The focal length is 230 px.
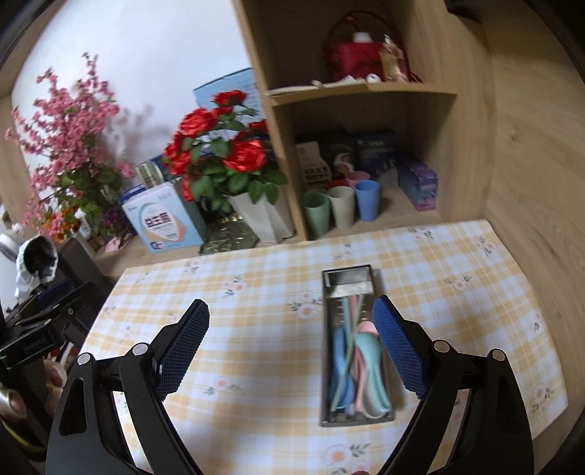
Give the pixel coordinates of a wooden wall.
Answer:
(530, 146)

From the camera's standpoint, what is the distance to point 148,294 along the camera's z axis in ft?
1.83

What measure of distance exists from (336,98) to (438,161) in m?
0.39

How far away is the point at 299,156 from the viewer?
646 mm

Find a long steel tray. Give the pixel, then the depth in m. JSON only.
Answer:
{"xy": [349, 282], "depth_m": 0.435}

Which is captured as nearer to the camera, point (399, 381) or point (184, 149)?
point (399, 381)

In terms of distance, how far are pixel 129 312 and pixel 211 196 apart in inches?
16.97

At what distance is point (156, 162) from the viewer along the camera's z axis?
0.67m

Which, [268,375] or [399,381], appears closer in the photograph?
[399,381]

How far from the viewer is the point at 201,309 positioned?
0.337ft

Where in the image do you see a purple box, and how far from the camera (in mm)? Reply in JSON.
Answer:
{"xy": [419, 186], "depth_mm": 552}

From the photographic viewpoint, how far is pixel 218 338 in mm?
403

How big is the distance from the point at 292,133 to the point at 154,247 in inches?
25.79

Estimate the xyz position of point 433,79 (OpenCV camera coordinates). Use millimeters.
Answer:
(360, -408, 361)

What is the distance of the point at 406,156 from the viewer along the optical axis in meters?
0.66

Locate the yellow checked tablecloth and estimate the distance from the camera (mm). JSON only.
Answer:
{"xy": [256, 300], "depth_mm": 463}

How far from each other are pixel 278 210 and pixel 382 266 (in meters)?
0.29

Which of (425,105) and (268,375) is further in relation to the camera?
(425,105)

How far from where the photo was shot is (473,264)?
1.229 feet

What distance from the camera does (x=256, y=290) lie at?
0.49 metres

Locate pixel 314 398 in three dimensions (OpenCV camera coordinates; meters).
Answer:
(0.039, 0.233, 0.278)
